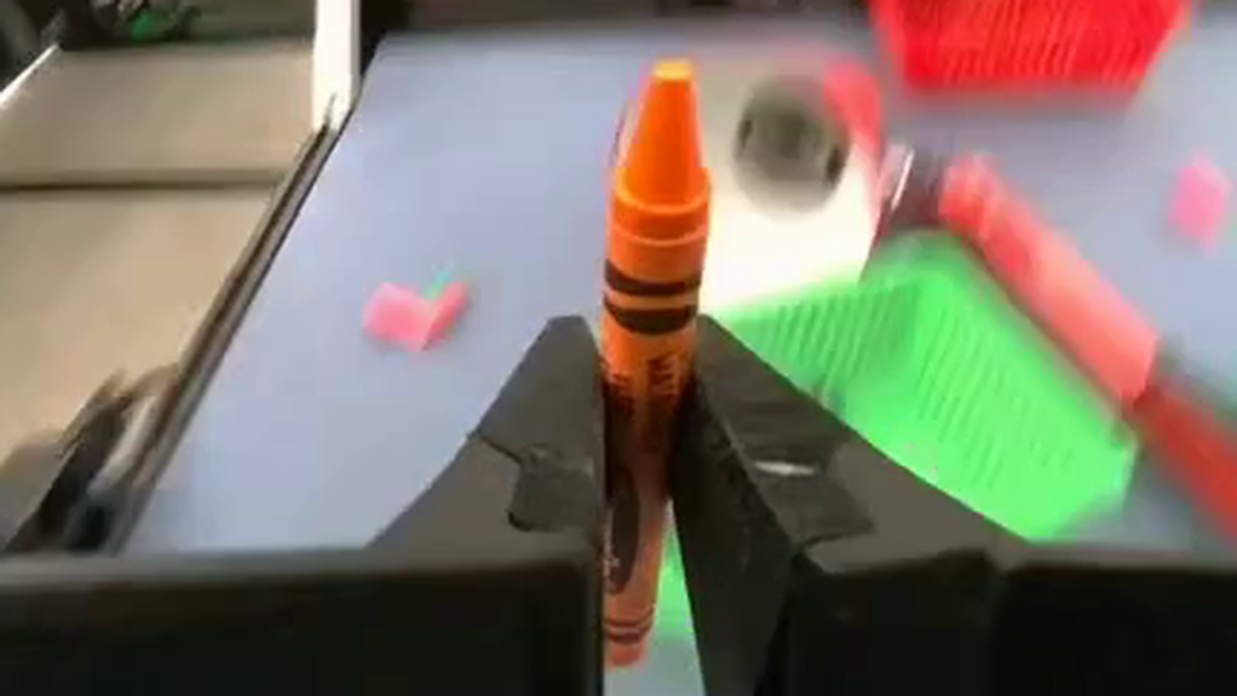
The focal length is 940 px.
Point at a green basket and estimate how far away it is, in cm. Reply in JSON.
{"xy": [901, 340], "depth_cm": 37.8}
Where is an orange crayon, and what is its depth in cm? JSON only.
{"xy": [657, 185], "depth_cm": 7.6}
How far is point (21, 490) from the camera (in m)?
0.332
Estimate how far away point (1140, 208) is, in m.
0.454
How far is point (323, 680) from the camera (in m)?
0.036
